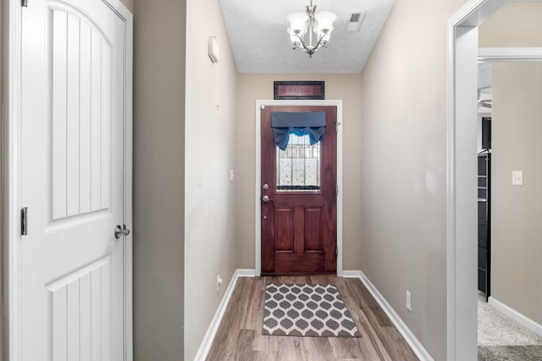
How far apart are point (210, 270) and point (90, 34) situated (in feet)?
5.25

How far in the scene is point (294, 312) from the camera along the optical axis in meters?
2.64

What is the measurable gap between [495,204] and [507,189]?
0.20m

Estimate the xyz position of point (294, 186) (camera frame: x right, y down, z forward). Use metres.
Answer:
(0.28, 0.07, 3.73)

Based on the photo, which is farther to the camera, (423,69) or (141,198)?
(423,69)

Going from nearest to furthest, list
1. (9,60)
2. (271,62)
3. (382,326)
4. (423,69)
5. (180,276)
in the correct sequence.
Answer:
(9,60)
(180,276)
(423,69)
(382,326)
(271,62)

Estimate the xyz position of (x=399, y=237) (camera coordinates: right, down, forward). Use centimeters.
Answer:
(102, 45, 248)

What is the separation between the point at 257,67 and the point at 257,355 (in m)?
2.92

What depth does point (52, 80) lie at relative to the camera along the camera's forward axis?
3.61 ft

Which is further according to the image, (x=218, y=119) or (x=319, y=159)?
(x=319, y=159)

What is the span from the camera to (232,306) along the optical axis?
280cm

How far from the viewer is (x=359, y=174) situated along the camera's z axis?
3.73 meters

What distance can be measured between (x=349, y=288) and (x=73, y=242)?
2770mm

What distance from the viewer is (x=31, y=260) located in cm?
101

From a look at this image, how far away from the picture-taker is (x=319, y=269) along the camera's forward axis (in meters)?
3.72

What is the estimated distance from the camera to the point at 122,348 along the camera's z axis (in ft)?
5.15

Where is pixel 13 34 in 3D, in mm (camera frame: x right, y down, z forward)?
(-763, -434, 928)

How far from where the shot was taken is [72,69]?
1.20 metres

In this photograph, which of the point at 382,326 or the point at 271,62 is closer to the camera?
the point at 382,326

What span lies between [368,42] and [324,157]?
1.29 m

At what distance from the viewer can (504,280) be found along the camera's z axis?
8.80 feet

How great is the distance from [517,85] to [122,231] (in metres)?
3.08

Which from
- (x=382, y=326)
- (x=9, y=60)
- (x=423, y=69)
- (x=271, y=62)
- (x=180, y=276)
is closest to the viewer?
(x=9, y=60)
